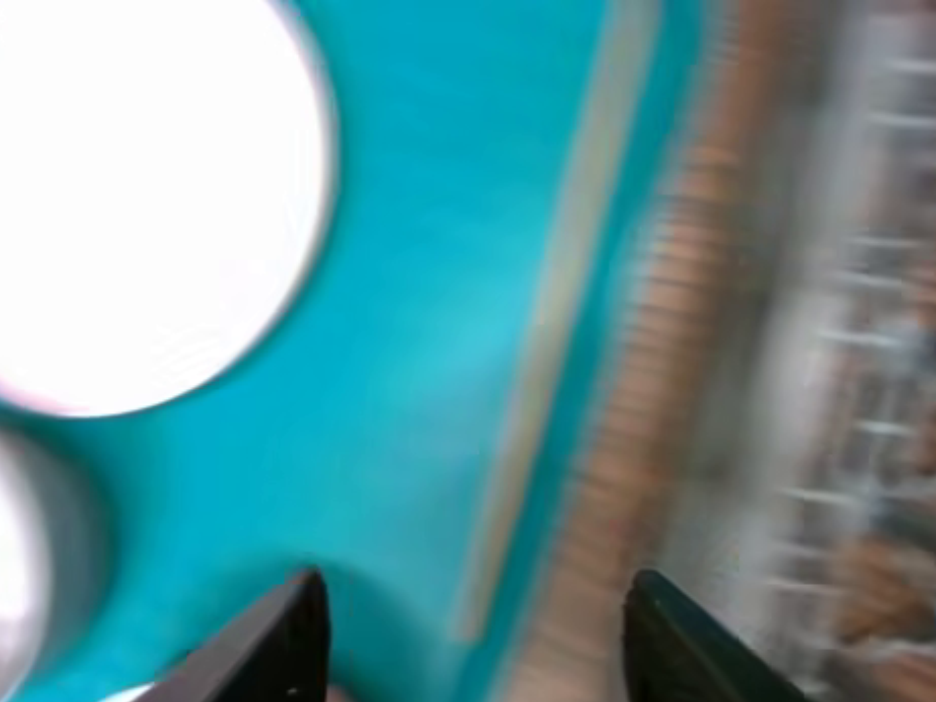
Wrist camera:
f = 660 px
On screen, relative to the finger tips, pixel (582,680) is lower.
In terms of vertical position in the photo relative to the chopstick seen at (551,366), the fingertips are further down.
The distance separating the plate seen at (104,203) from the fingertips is 0.252 m.
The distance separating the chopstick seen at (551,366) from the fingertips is 0.148 m.
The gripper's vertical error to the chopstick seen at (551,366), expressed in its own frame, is 0.028 m down.
